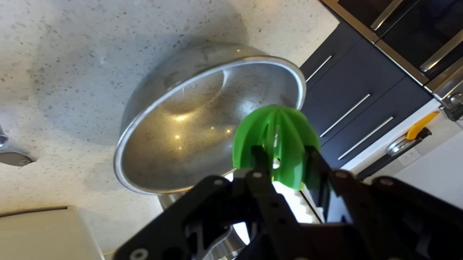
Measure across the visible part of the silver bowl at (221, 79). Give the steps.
Actual size ~ 16.9 cm
Edges: (123, 184), (265, 53)
Size in the image = sqrt((265 - 123)**2 + (184 - 53)**2) = 193 px
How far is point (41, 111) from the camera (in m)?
0.23
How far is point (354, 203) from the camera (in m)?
0.10
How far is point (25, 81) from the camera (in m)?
0.20
